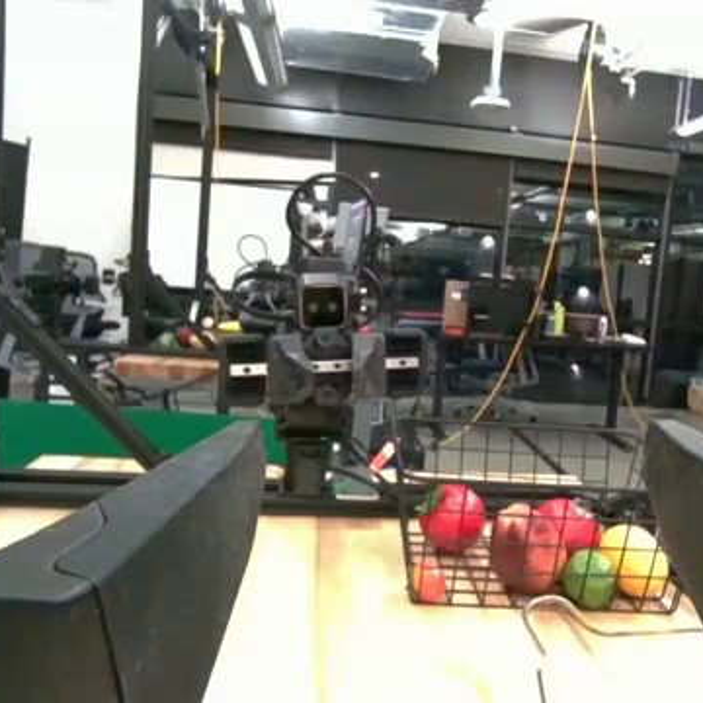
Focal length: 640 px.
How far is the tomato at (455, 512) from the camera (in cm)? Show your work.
Actual size ≈ 6.9 cm
Opposite edges: (436, 547), (470, 488)
Size in the image = √((470 - 436)² + (547 - 488)²) = 68 px
Distance from the camera = focal length · actual size / size in the image = 640 · 6.9 / 68 = 64.9 cm
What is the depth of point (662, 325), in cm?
508.8
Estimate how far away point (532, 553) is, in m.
0.57
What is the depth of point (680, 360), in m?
5.12
